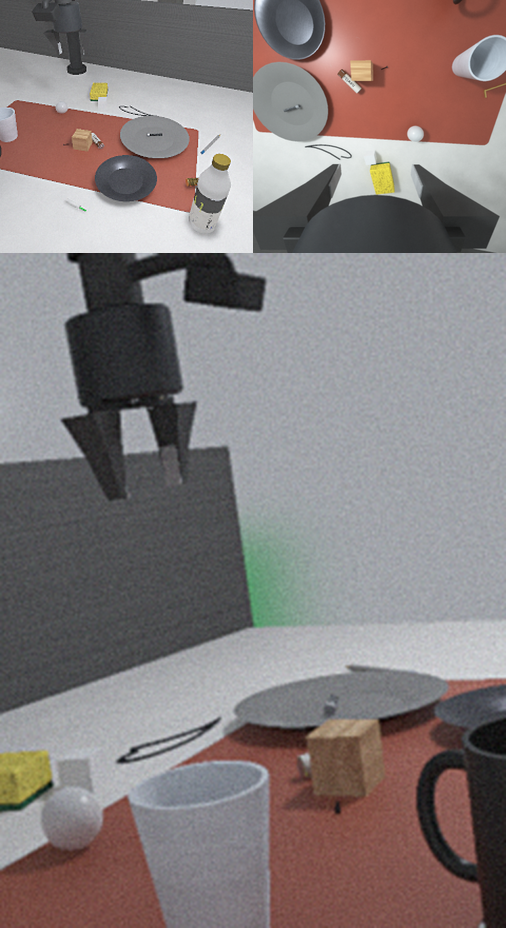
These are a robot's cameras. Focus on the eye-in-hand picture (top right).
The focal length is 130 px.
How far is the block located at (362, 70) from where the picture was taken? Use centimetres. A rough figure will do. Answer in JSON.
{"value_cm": 28}
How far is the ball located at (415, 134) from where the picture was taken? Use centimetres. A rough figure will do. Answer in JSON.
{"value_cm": 33}
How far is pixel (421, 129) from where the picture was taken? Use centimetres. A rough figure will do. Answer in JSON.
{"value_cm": 34}
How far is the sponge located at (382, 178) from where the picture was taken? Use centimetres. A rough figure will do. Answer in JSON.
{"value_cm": 39}
